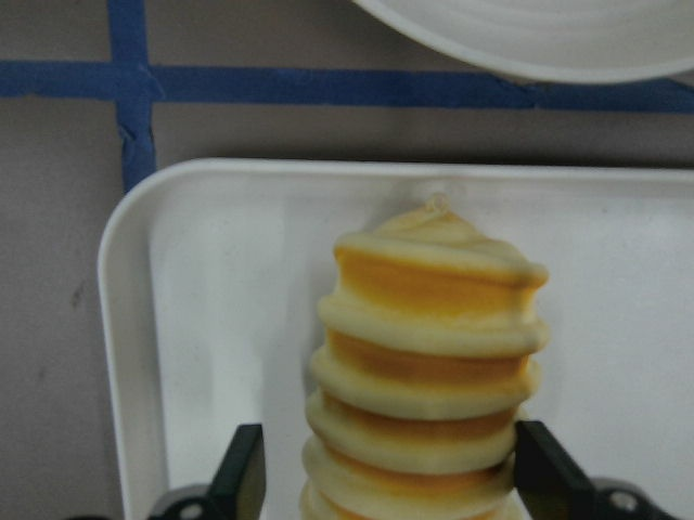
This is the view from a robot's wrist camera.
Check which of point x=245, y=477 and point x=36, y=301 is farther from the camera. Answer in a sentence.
Point x=36, y=301 is more distant.
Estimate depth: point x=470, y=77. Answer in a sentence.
It's roughly 6 inches from the lens.
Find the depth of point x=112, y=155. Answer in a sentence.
It's roughly 6 inches from the lens.
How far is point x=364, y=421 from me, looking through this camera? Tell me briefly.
Around 5 inches.
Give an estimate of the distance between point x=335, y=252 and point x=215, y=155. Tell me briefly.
Best guess: 2 inches.
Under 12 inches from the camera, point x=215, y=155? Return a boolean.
True
